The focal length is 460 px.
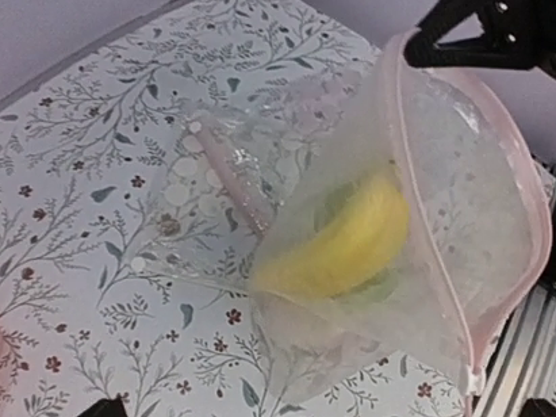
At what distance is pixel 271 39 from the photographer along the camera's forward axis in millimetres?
735

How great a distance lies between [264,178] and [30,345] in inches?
13.44

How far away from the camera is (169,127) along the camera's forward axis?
1.956 feet

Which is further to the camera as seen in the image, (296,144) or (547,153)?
(547,153)

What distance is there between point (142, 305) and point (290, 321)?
6.38 inches

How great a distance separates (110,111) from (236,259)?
271mm

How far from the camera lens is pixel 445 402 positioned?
0.467 m

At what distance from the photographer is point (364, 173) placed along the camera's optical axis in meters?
0.260

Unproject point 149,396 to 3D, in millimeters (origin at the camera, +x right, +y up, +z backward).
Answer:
(-129, -184, -419)

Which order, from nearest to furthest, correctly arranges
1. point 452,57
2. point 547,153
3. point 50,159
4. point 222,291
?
point 452,57
point 222,291
point 50,159
point 547,153

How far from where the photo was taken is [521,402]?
47.8 centimetres

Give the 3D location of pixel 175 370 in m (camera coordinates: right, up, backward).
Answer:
(-0.105, -0.162, -0.439)

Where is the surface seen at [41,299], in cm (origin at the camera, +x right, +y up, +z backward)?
(-25.4, -9.7, -44.5)

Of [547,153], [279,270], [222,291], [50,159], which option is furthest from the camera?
[547,153]

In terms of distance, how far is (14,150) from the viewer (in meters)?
0.530

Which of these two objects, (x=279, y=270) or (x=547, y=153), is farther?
(x=547, y=153)

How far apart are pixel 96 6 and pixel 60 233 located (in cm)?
36.4

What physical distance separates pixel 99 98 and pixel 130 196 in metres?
0.172

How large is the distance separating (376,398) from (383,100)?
34.6 cm

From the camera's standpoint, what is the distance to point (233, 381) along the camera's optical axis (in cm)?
44.5

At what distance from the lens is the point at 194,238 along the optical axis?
0.520m

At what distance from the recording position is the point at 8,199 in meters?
0.495

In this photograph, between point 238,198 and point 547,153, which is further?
point 547,153
